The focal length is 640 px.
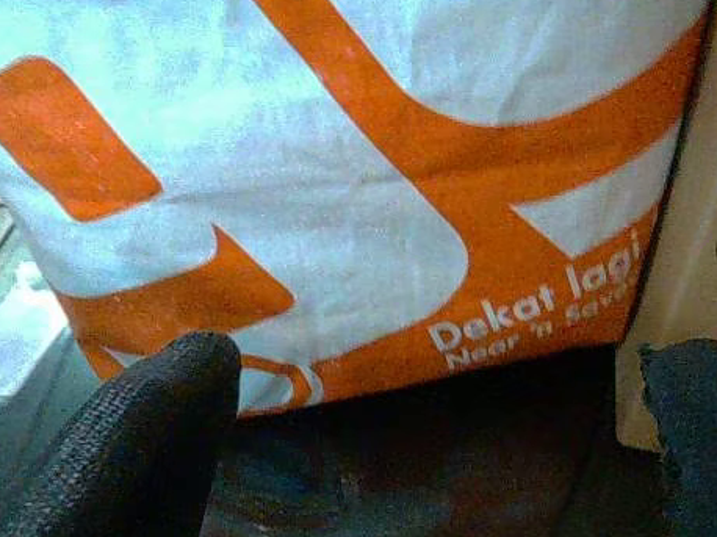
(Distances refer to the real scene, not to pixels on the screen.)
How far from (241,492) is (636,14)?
0.250 metres

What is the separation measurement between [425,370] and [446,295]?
4.7 centimetres

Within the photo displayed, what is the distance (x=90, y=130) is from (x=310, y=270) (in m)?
0.090

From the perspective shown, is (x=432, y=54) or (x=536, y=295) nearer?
(x=432, y=54)

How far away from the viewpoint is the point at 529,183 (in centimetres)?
22.8

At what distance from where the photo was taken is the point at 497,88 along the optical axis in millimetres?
203

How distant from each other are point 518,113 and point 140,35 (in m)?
0.123

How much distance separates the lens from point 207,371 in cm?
8.8

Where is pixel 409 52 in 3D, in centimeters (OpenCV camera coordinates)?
(1.6, -6.6, 19.6)

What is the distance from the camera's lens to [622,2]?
7.54 inches

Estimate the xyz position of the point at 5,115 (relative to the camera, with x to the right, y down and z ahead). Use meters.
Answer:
(-0.122, -0.053, 0.227)

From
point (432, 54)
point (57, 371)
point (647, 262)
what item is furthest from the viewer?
point (57, 371)

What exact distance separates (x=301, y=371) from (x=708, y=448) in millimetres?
212

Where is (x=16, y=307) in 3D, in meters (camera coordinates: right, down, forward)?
(-0.213, 0.025, 0.404)

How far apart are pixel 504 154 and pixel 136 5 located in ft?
0.413

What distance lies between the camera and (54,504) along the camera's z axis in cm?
5.8

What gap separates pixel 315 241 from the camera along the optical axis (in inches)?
9.36

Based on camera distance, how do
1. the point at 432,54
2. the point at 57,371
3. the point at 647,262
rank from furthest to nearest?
the point at 57,371, the point at 647,262, the point at 432,54

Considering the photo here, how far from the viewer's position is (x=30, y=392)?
1.159 feet

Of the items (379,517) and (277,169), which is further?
(379,517)

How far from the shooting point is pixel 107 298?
0.873ft

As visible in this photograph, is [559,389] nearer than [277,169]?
No

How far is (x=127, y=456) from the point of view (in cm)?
6.6
